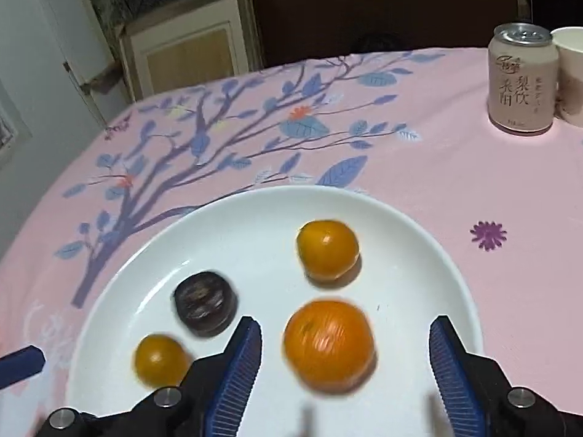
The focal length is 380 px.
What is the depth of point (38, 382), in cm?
23.2
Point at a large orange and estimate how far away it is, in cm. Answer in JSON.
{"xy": [329, 346], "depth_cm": 17.3}
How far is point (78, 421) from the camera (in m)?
0.06
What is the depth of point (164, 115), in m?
0.50
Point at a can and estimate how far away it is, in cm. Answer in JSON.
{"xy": [523, 58], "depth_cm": 26.4}
